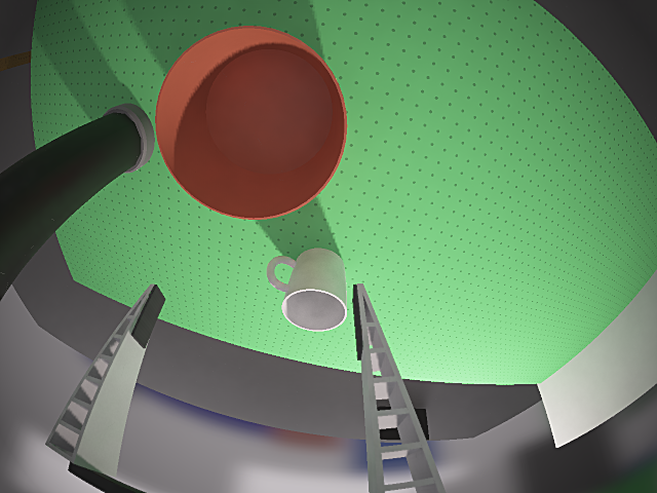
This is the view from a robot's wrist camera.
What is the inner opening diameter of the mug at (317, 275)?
Approximately 7.2 cm

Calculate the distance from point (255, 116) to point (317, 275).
Approximately 18.5 cm

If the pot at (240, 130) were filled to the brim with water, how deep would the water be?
Approximately 7.3 cm

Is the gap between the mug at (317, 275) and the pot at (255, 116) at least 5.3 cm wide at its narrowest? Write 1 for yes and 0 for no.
1

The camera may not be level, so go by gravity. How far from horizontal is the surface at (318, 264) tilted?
Approximately 86°

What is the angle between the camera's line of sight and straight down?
Approximately 37°

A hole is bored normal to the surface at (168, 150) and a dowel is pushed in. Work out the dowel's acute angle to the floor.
Approximately 2°

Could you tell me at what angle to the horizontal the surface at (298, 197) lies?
Approximately 86°

